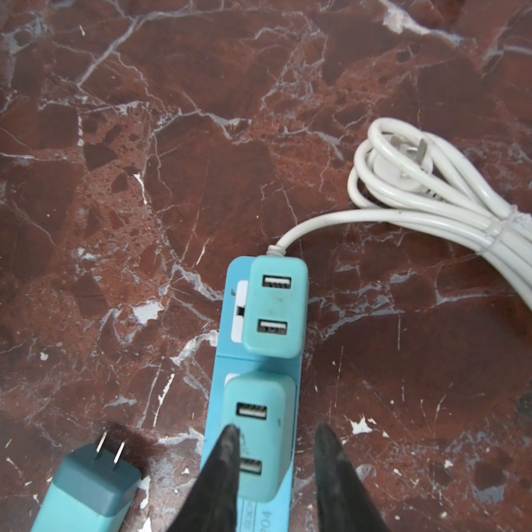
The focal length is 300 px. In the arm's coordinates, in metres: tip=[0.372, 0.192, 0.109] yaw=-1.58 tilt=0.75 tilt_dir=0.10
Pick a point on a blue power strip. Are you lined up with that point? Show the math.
Blue power strip: at (232, 366)
Going straight down, the gripper lands at: (280, 425)
Error right in the picture ≈ -0.031 m
Error up in the picture ≈ 0.019 m
Picture right, in the arm's axes = (cos(yaw), sin(yaw)) = (cos(-1.58), sin(-1.58)) = (-0.009, -1.000)
Picture up, in the arm's axes = (-sin(yaw), cos(yaw)) = (1.000, -0.009)
Move = error right * picture right + error up * picture up = -0.031 * (-0.009, -1.000) + 0.019 * (1.000, -0.009) = (0.019, 0.031) m
Target = tip + move = (0.372, 0.192) + (0.019, 0.031) = (0.391, 0.223) m
Distance to move = sqrt(0.019^2 + 0.031^2) = 0.036 m
Lined up (within 0.02 m)? 0.036 >= 0.02, so no
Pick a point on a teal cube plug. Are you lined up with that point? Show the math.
Teal cube plug: at (276, 300)
Going straight down, the gripper lands at: (280, 425)
Error right in the picture ≈ -0.002 m
Error up in the picture ≈ 0.045 m
Picture right, in the arm's axes = (cos(yaw), sin(yaw)) = (cos(-1.58), sin(-1.58)) = (-0.009, -1.000)
Picture up, in the arm's axes = (-sin(yaw), cos(yaw)) = (1.000, -0.009)
Move = error right * picture right + error up * picture up = -0.002 * (-0.009, -1.000) + 0.045 * (1.000, -0.009) = (0.045, 0.002) m
Target = tip + move = (0.372, 0.192) + (0.045, 0.002) = (0.417, 0.194) m
Distance to move = sqrt(0.045^2 + 0.002^2) = 0.045 m
Lined up (within 0.02 m)? 0.045 >= 0.02, so no
